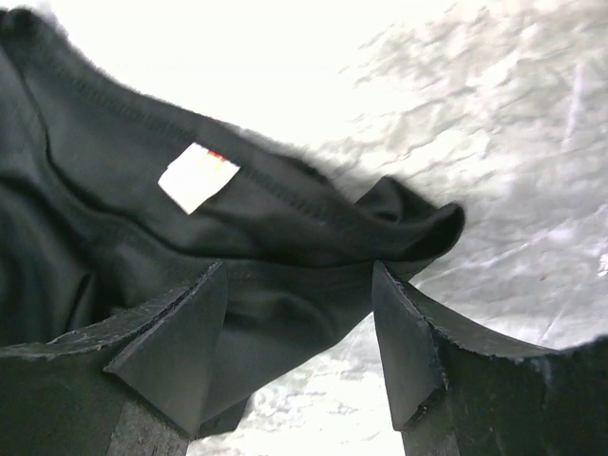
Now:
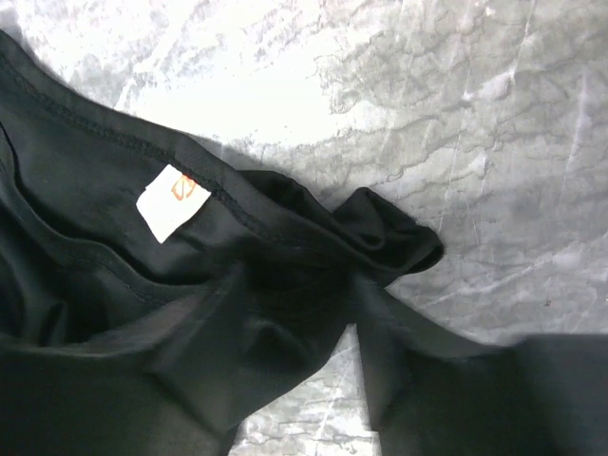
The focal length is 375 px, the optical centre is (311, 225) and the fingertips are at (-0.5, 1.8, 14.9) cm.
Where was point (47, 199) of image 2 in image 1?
[76, 176]
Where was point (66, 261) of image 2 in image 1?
[91, 235]
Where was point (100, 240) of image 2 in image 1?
[123, 216]
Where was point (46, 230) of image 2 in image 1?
[72, 205]
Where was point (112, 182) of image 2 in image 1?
[137, 161]
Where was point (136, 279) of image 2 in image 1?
[160, 252]
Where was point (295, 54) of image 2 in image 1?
[314, 42]
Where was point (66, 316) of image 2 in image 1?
[94, 287]
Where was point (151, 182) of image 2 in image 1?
[174, 161]
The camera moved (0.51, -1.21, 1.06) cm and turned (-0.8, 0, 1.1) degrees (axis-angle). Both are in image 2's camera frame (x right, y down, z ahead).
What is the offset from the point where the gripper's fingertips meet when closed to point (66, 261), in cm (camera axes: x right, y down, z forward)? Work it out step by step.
Same point in image 1: (91, 235)
Lens distortion: small
Without the rotation = (91, 235) rotated by (0.8, 0, -1.1) degrees = (91, 234)
Parallax in y = 234 − 261 = -27 px
Pixels from centre = 234 − 225 = 9 px
Depth = (focal length × move down − pixels from centre × move ahead) ÷ parallax = (375 × (-1.21) − 9 × 1.06) ÷ (-27) = (-453.75 − 9.54) ÷ (-27) = -463.29 ÷ (-27) = 17.2 cm
Right of the camera ≈ -11.4 cm
Down from the camera ≈ 1.7 cm
From the fingertips = (right, down, depth) − fingertips = (-11.4, 1.7, 17.2) − (-0.5, 1.8, 14.9) = (-10.9, -0.1, 2.3) cm
Between the fingers? no
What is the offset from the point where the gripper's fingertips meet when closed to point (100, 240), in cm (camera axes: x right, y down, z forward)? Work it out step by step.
Same point in image 1: (123, 216)
Lens distortion: small
Without the rotation = (123, 216) rotated by (0.8, 0, -1.1) degrees = (123, 214)
Parallax in y = 214 − 240 = -26 px
Pixels from centre = 214 − 225 = -11 px
Depth = (focal length × move down − pixels from centre × move ahead) ÷ parallax = (375 × (-1.21) − (-11) × 1.06) ÷ (-26) = (-453.75 − (-11.66)) ÷ (-26) = -442.09 ÷ (-26) = 17.0 cm
Right of the camera = (x − centre x) × depth ÷ focal length = (100 − 311) × 17.0 ÷ 375 = -9.6 cm
Down from the camera = (y − centre y) × depth ÷ focal length = (240 − 225) × 17.0 ÷ 375 = 0.7 cm
From the fingertips = (right, down, depth) − fingertips = (-9.6, 0.7, 17.0) − (-0.5, 1.8, 14.9) = (-9.1, -1.1, 2.1) cm
Between the fingers? no
